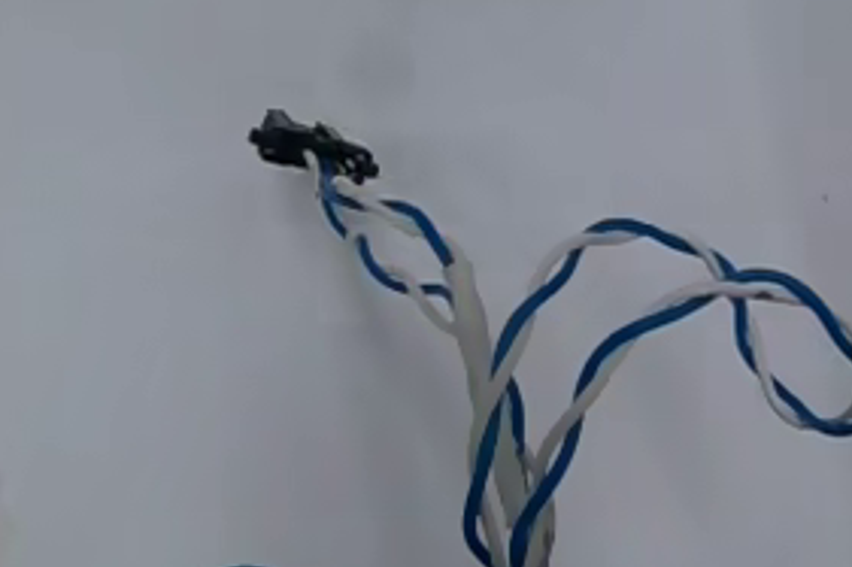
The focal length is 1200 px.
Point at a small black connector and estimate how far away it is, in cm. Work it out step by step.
Position in the image: (280, 137)
Opposite edges: (254, 130), (376, 167)
Size in the image = √((376 - 254)² + (167 - 130)²) = 127 px
Physical size ≈ 1.7 cm
Distance from the camera = focal length · physical size / size in the image = 1200 · 1.7 / 127 = 16.1 cm
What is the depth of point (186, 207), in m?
0.16
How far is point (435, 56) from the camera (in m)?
0.16
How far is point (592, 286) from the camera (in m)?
0.16
